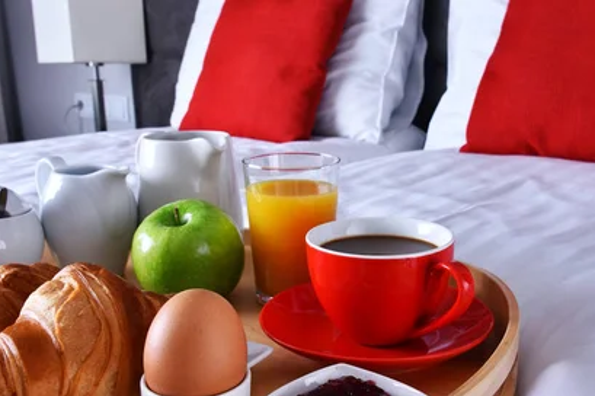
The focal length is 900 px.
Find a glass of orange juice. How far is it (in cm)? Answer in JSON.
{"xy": [287, 213], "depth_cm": 66.9}
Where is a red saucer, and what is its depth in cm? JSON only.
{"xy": [332, 345], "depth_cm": 58.3}
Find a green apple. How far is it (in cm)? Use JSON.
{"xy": [188, 249], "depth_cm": 64.7}
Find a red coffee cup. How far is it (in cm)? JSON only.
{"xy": [386, 277], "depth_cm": 55.8}
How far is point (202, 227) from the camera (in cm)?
65.6
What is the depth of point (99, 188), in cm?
68.5
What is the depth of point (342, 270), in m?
0.567
